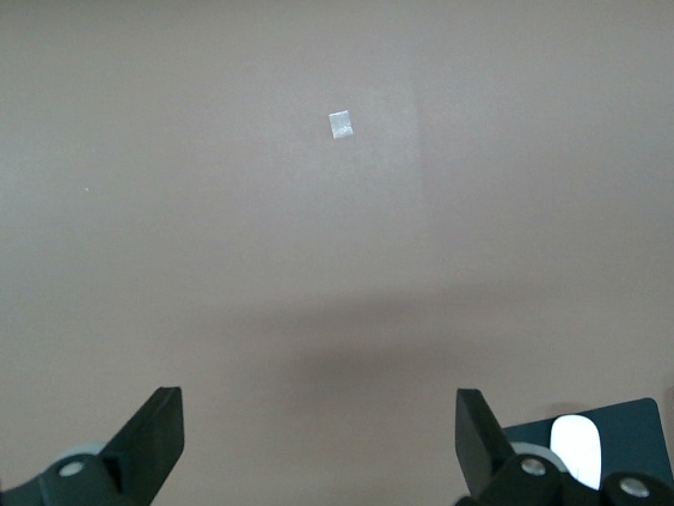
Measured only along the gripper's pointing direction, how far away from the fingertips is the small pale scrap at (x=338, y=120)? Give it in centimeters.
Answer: About 40.8 centimeters
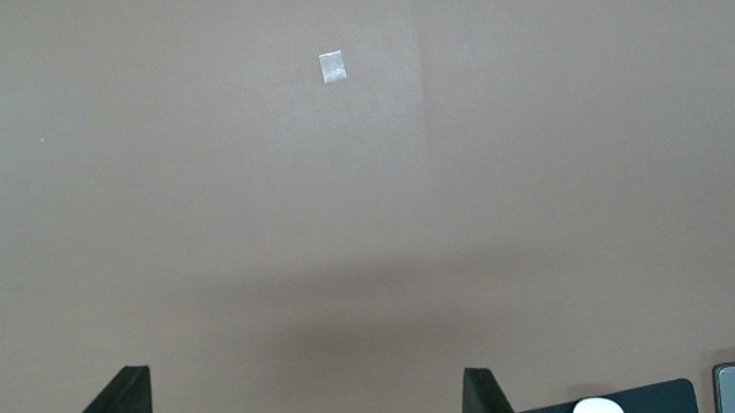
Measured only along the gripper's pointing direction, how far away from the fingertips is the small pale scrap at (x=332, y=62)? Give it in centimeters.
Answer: About 40.7 centimeters
